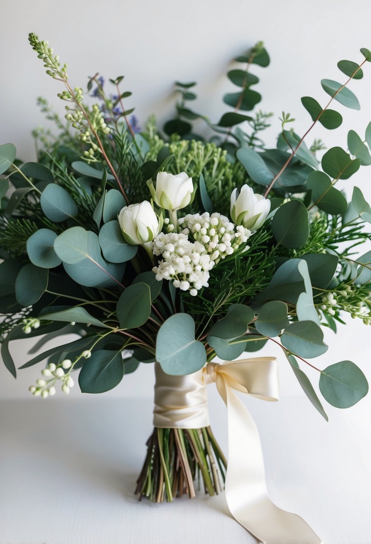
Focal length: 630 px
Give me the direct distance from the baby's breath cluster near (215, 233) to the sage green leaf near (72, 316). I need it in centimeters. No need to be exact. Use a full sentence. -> Measured in 3D, the distance from the baby's breath cluster near (215, 233) to the sage green leaf near (72, 316) is 16 centimeters.
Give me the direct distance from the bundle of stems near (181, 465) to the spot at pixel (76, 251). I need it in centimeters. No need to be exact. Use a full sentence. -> Measured in 3D, the distance from the bundle of stems near (181, 465) to the spot at pixel (76, 251) is 30 centimeters.
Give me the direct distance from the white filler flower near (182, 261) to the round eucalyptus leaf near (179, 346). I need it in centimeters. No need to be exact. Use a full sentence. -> Measured in 3D, the distance from the white filler flower near (182, 261) to the round eucalyptus leaf near (179, 346) is 8 centimeters.
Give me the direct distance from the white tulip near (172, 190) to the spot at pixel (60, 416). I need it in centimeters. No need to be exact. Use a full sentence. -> Measured in 3D, the distance from the white tulip near (172, 190) to the spot at pixel (60, 416) is 50 centimeters.
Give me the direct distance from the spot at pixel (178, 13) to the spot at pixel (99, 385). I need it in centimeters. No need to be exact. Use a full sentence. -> Measured in 3D, the distance from the spot at pixel (178, 13) to the spot at pixel (99, 385) is 59 centimeters.
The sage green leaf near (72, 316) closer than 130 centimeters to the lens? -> Yep.
